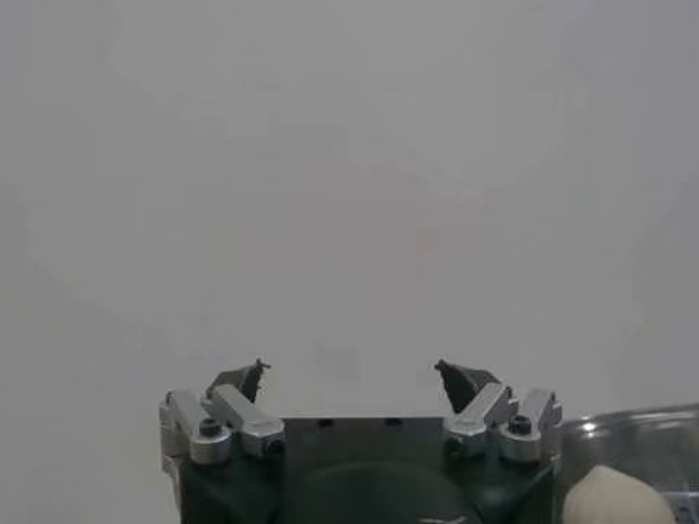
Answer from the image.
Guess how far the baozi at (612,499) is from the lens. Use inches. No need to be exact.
14 in from the camera.
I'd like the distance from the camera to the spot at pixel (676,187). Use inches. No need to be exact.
25 in or so.
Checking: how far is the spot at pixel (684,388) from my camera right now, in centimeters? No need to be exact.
Looks like 63 cm.
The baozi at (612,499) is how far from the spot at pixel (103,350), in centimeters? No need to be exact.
Just about 51 cm.
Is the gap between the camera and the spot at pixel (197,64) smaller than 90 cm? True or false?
True
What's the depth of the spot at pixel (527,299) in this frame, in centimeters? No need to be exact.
Around 60 cm.
